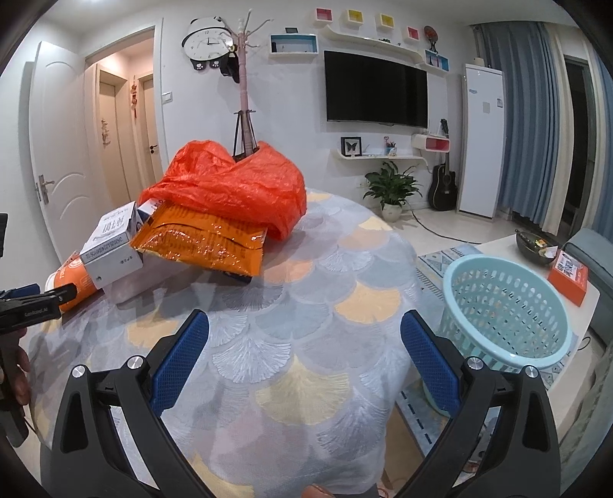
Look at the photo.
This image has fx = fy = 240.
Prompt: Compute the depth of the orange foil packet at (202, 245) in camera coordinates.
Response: 16.3 cm, roughly.

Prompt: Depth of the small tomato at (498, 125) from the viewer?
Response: I don't see the small tomato anywhere in the frame.

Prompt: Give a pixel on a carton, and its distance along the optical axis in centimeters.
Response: (114, 245), 13.6 cm

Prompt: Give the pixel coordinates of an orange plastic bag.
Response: (233, 188)

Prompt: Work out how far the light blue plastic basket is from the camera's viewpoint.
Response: Estimated at 33.6 cm.

